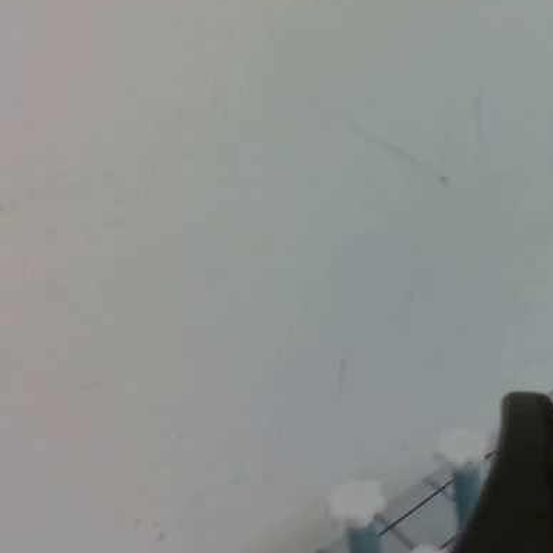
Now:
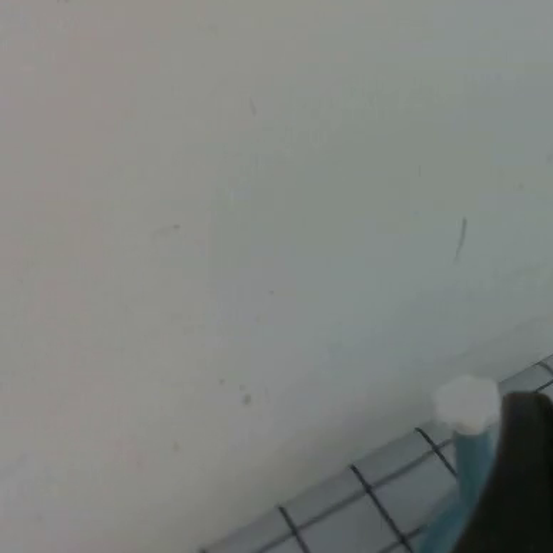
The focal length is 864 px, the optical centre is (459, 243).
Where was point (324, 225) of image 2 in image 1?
[220, 371]
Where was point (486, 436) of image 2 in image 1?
[373, 529]
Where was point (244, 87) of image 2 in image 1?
[146, 261]
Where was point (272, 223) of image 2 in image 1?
[175, 373]
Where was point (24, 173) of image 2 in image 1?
out of view
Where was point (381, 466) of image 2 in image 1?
out of view
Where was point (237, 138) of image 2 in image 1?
[142, 304]
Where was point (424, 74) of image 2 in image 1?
[295, 237]
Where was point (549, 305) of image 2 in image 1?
[425, 424]
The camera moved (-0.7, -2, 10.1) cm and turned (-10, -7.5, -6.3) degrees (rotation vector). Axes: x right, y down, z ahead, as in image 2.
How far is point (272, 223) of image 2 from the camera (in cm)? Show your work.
Same point in image 1: (175, 373)
Lens distortion: small
With the camera's turn undone = (175, 373) rotated by (10, 7.5, 6.3) degrees = (294, 195)
Parallax in y = 195 - 223 = -28 px
Pixels from centre = 195 - 243 = -48 px
Depth = (focal length * move down - pixels from centre * move ahead) / parallax = (864 * (-2) - (-48) * 10.1) / (-28) = (-1728 - (-484.8)) / (-28) = -1243.2 / (-28) = 44.4 cm
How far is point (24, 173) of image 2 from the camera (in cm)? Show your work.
Same point in image 1: out of view, so can't triangulate
Estimated depth ≈ 35.5 cm
